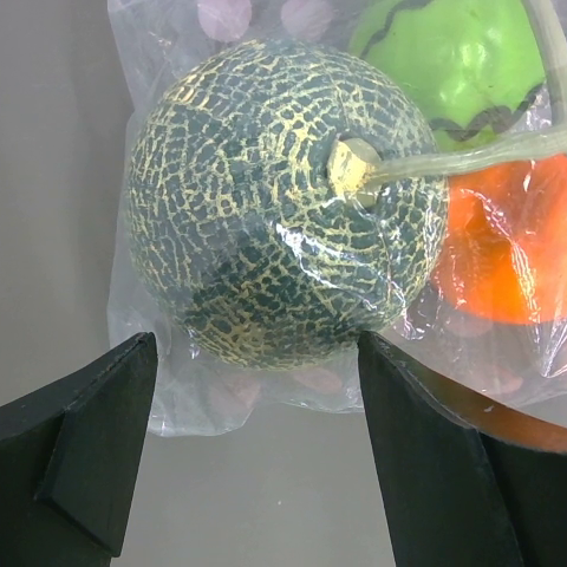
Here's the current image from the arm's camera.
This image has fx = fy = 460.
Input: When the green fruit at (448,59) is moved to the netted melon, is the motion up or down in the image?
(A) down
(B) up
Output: (A)
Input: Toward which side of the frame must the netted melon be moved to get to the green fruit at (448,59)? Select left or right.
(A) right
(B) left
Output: (A)
